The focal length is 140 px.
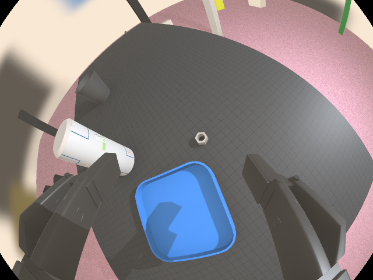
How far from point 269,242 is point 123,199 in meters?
0.24

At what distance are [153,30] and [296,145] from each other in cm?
63.5

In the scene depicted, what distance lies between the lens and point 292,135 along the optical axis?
154mm

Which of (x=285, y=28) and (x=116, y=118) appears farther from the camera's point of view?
(x=285, y=28)

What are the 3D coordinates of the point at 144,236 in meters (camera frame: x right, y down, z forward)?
(-0.068, 0.154, 0.173)

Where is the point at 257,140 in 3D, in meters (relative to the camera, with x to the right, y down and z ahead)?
(0.099, 0.001, 0.171)

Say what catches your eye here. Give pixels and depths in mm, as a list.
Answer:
- can [88, 146]: 138 mm
- tray [184, 214]: 166 mm
- cup [92, 88]: 284 mm
- nut [199, 136]: 199 mm

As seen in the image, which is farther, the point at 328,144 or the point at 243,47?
the point at 243,47

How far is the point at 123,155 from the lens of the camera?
19.8 cm

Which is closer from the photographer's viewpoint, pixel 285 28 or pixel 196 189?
pixel 196 189

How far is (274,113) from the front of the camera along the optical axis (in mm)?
175

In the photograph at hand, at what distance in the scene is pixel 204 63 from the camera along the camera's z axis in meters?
0.26

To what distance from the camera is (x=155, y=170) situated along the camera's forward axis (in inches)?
8.15

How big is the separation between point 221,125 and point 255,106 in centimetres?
6.3

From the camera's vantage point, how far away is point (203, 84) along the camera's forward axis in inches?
9.30

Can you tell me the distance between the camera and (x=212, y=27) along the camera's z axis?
48.77 inches

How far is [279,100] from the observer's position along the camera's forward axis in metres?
0.18

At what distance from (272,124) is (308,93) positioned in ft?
0.34
